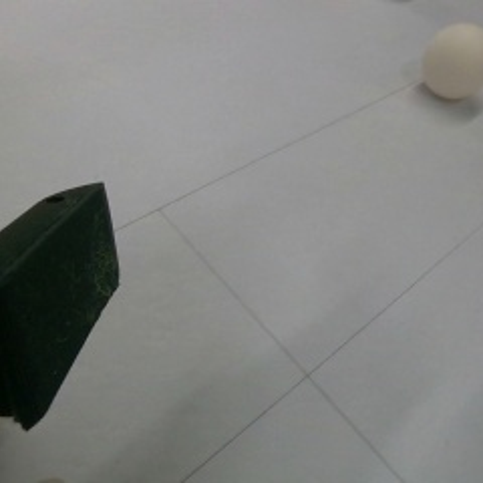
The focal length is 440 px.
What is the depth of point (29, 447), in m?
0.121
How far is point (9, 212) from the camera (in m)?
0.172
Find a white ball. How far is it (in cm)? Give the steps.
Position in the image: (461, 55)
Edges: (435, 37), (482, 84)
Size in pixels = √((482 − 435)² + (84 − 37)²) = 66 px
True size ≈ 3.6 cm
Distance from the camera = focal length × true size ÷ size in pixels = 440 × 3.6 ÷ 66 = 24.0 cm
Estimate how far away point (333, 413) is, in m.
0.136
